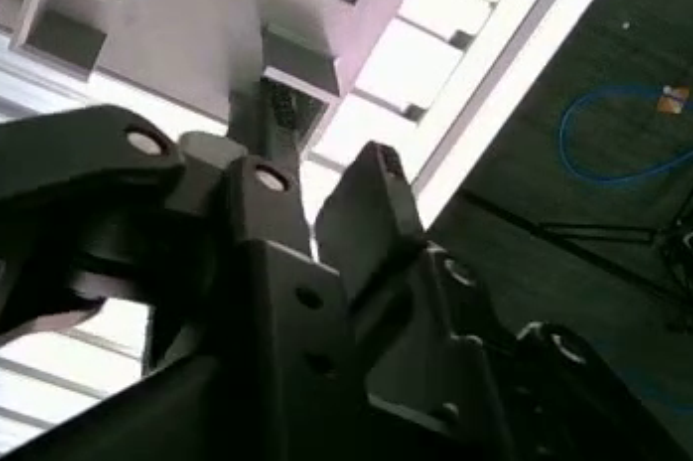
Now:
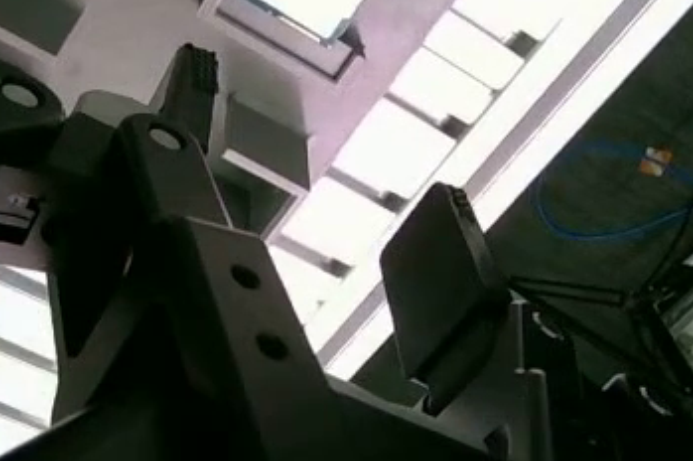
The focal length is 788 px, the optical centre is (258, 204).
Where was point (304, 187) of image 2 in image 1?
[336, 98]
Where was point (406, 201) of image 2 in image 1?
[425, 111]
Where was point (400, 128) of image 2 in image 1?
[412, 45]
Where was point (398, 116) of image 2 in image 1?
[409, 34]
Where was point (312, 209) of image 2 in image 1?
[340, 126]
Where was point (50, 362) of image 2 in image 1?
hidden
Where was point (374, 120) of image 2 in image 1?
[388, 39]
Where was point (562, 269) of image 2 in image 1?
[591, 214]
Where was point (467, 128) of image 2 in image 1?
[471, 40]
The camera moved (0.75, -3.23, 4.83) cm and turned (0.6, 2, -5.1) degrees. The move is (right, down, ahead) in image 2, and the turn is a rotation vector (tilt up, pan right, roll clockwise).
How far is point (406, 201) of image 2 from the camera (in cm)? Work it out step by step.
In image 1: (425, 111)
Lens distortion: small
Without the rotation = (425, 111) rotated by (-0.6, -2, 5.1) degrees = (403, 134)
Parallax in y = 134 − 201 = -67 px
Pixels from centre = 134 − 204 = -70 px
Depth = (focal length × move down − pixels from centre × move ahead) ÷ parallax = (788 × (-3.23) − (-70) × 4.83) ÷ (-67) = (-2545.24 − (-338.1)) ÷ (-67) = -2207.14 ÷ (-67) = 32.9 cm
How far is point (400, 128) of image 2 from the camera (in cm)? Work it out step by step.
In image 1: (412, 45)
Lens distortion: small
Without the rotation = (412, 45) rotated by (-0.6, -2, 5.1) degrees = (396, 68)
Parallax in y = 68 − 128 = -60 px
Pixels from centre = 68 − 204 = -136 px
Depth = (focal length × move down − pixels from centre × move ahead) ÷ parallax = (788 × (-3.23) − (-136) × 4.83) ÷ (-60) = (-2545.24 − (-656.88)) ÷ (-60) = -1888.36 ÷ (-60) = 31.5 cm
